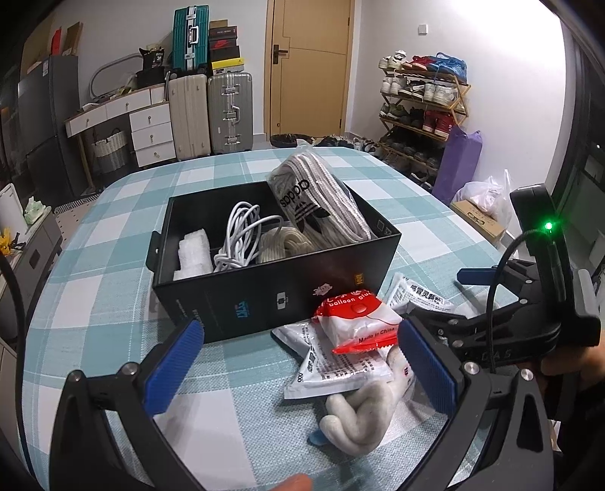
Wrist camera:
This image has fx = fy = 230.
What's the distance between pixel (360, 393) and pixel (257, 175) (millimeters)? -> 397
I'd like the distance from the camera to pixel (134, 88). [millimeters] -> 1092
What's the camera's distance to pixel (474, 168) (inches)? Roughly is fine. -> 43
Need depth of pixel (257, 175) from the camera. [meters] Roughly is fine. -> 0.42
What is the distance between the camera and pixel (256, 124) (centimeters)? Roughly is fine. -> 208
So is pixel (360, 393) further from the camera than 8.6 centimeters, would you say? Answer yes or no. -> Yes
